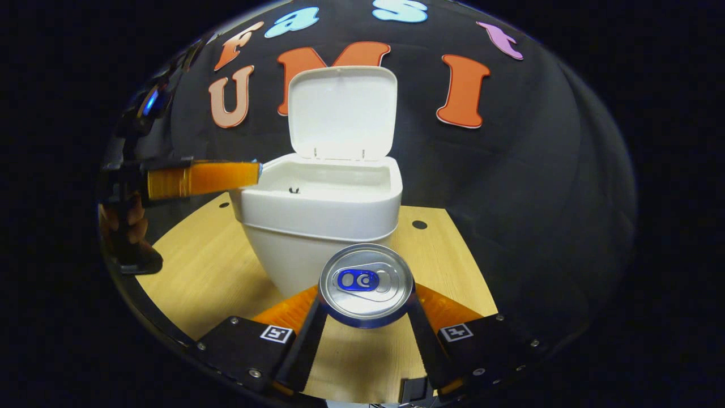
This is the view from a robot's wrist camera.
Question: The raised lid seen at column 340, row 110 — depth?
A: 26.1 cm B: 57.5 cm C: 126.3 cm D: 11.9 cm
Answer: A

Question: The bin seen at column 317, row 218: how much farther than the blue pop can seen at column 365, row 283?
A: 9.0 cm B: 5.0 cm
Answer: B

Question: Work out which of the spot at column 287, row 331 and the spot at column 456, row 216 is closer to the camera.
A: the spot at column 456, row 216 B: the spot at column 287, row 331
Answer: B

Question: What distance separates the blue pop can seen at column 365, row 283 from the raised lid seen at column 340, row 110?
A: 60.5 cm B: 29.0 cm
Answer: B

Question: From this vantage point, how far off is the spot at column 468, row 322?
A: 6.3 cm B: 12.6 cm C: 25.0 cm D: 3.2 cm
Answer: A

Question: The spot at column 287, row 331 is how far from the bin seen at column 317, row 218?
A: 53.1 cm B: 5.1 cm C: 24.3 cm D: 11.1 cm
Answer: D

Question: Measure how far the spot at column 325, row 248 and the spot at column 372, row 136 are from each other.
A: 46.1 cm B: 21.7 cm C: 98.2 cm
Answer: B

Question: Check which of the spot at column 360, row 286 and the spot at column 325, row 248 is farther from the camera.
A: the spot at column 325, row 248 B: the spot at column 360, row 286
Answer: A

